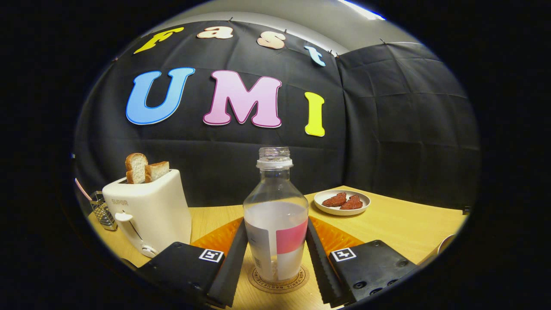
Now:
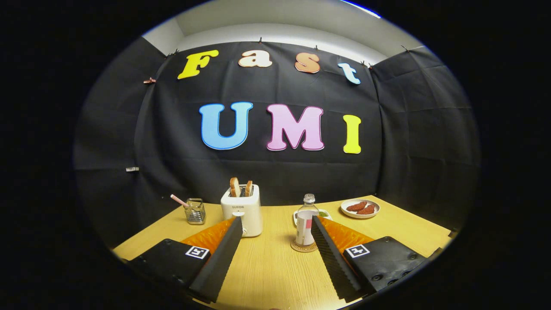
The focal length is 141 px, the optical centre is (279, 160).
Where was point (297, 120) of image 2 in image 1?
[248, 89]
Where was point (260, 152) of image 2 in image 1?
[195, 129]
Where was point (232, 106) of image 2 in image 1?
[171, 72]
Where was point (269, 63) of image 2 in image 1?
[230, 35]
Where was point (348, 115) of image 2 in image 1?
[311, 93]
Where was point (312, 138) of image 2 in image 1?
[266, 112]
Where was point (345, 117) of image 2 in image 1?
[307, 94]
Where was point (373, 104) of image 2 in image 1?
[337, 88]
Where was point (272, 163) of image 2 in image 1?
[210, 143]
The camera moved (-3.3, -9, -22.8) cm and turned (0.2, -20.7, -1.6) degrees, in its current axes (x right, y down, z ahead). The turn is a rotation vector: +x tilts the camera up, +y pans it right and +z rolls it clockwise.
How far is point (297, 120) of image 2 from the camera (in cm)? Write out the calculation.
Same point in image 1: (248, 89)
Lens distortion: too large to triangulate
Estimated depth ~ 77.4 cm
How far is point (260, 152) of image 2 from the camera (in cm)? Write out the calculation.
Same point in image 1: (195, 129)
Lens distortion: too large to triangulate
Estimated depth ~ 73.8 cm
